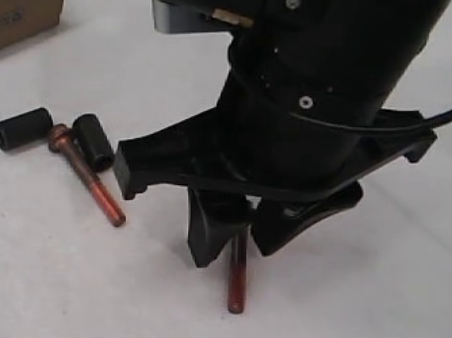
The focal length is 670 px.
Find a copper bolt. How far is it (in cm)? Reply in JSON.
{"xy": [61, 141], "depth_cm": 40.5}
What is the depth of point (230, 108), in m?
0.29
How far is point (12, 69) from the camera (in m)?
0.44
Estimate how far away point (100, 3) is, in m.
0.49
